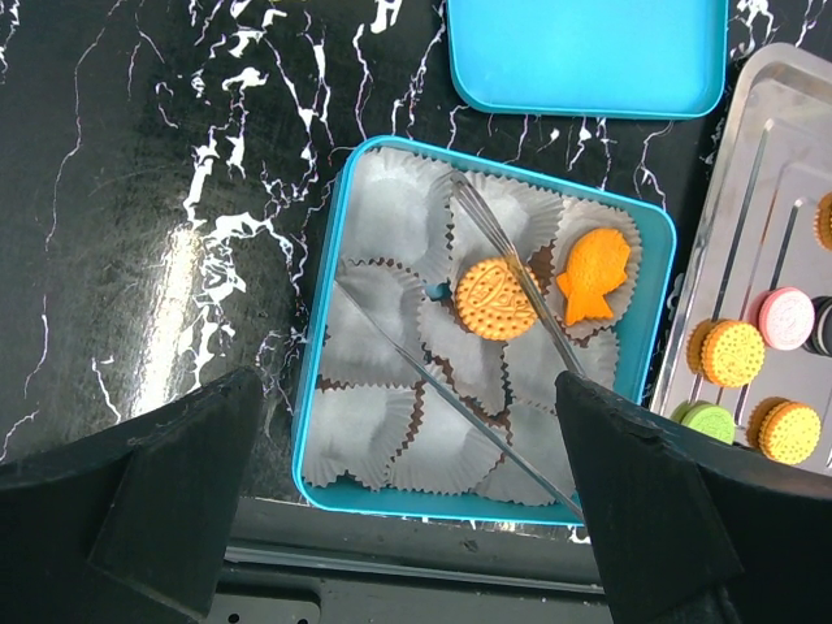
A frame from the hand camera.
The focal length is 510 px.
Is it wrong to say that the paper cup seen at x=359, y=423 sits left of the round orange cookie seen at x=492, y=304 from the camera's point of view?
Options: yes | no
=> no
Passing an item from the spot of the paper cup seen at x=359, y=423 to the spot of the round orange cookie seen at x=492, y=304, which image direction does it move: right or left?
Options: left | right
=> right
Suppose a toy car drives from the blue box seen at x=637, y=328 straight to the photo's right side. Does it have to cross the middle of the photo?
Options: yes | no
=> no
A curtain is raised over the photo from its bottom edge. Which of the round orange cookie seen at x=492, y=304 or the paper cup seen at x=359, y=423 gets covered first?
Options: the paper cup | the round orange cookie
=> the paper cup
